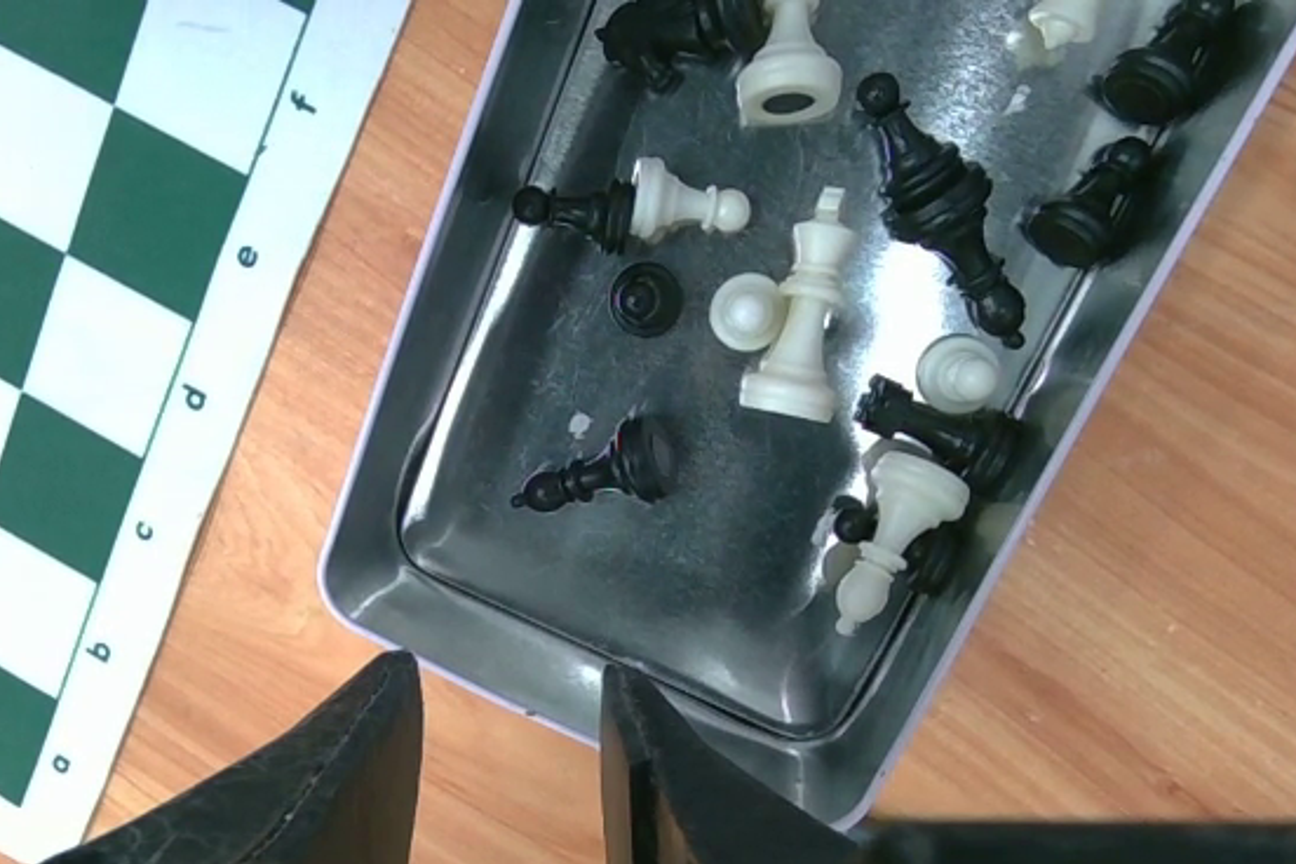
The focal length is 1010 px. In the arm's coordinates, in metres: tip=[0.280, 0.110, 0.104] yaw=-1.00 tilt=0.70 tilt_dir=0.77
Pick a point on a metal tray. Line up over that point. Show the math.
Metal tray: at (670, 588)
Going straight down, the gripper lands at: (588, 561)
Error right in the picture: about 0.019 m
Error up in the picture: about -0.005 m
Picture right, in the arm's axes = (cos(yaw), sin(yaw)) = (cos(-1.00), sin(-1.00)) = (0.540, -0.841)
Picture up, in the arm's axes = (-sin(yaw), cos(yaw)) = (0.841, 0.540)
Move = error right * picture right + error up * picture up = 0.019 * (0.540, -0.841) + (-0.005) * (0.841, 0.540) = (0.006, -0.019) m
Target = tip + move = (0.280, 0.110) + (0.006, -0.019) = (0.286, 0.091) m
Length of the move = sqrt(0.006^2 + (-0.019)^2) = 0.01992 m
Lined up already (within 0.02 m)? 0.01992 < 0.02, so yes
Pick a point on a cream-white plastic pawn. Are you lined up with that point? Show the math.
Cream-white plastic pawn: at (919, 491)
Going straight down, the gripper lands at: (588, 561)
Error right in the picture: about 0.069 m
Error up in the picture: about 0.020 m
Picture right, in the arm's axes = (cos(yaw), sin(yaw)) = (cos(-1.00), sin(-1.00)) = (0.540, -0.841)
Picture up, in the arm's axes = (-sin(yaw), cos(yaw)) = (0.841, 0.540)
Move = error right * picture right + error up * picture up = 0.069 * (0.540, -0.841) + 0.020 * (0.841, 0.540) = (0.054, -0.047) m
Target = tip + move = (0.280, 0.110) + (0.054, -0.047) = (0.334, 0.063) m
Length of the move = sqrt(0.054^2 + (-0.047)^2) = 0.072 m
Lined up (within 0.02 m)? 0.072 >= 0.02, so no
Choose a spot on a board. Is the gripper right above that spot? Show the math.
Board: at (104, 142)
Going straight down, the gripper lands at: (588, 561)
Error right in the picture: about -0.115 m
Error up in the picture: about 0.098 m
Picture right, in the arm's axes = (cos(yaw), sin(yaw)) = (cos(-1.00), sin(-1.00)) = (0.540, -0.841)
Picture up, in the arm's axes = (-sin(yaw), cos(yaw)) = (0.841, 0.540)
Move = error right * picture right + error up * picture up = -0.115 * (0.540, -0.841) + 0.098 * (0.841, 0.540) = (0.020, 0.150) m
Target = tip + move = (0.280, 0.110) + (0.020, 0.150) = (0.300, 0.260) m
Length of the move = sqrt(0.020^2 + 0.150^2) = 0.151 m
Lined up (within 0.02 m)? 0.151 >= 0.02, so no
